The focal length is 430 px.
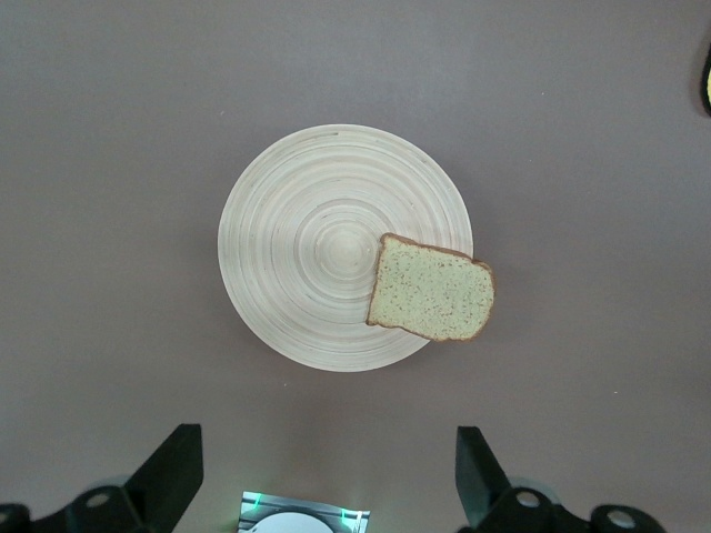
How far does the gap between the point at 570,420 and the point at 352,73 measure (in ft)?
1.80

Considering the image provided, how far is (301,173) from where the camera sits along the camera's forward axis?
0.50m

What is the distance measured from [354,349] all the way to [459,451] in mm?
411

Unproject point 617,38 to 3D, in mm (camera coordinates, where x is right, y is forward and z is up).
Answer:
(288, 475, 260)

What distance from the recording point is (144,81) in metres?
0.49

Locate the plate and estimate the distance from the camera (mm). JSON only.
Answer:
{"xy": [301, 245], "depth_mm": 537}

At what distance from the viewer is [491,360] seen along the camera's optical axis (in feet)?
1.93

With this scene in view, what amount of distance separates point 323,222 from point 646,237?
404 millimetres

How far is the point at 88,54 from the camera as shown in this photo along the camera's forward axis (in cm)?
48.7

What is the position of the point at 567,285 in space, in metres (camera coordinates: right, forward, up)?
(0.270, 0.556, -0.019)

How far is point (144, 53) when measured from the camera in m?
0.49

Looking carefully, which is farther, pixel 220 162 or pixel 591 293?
pixel 591 293

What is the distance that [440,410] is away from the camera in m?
0.61

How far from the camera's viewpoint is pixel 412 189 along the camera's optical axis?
0.50 metres

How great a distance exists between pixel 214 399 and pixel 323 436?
0.541 feet

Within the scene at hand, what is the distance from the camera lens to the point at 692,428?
61.0 centimetres

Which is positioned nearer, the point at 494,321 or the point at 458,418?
the point at 494,321
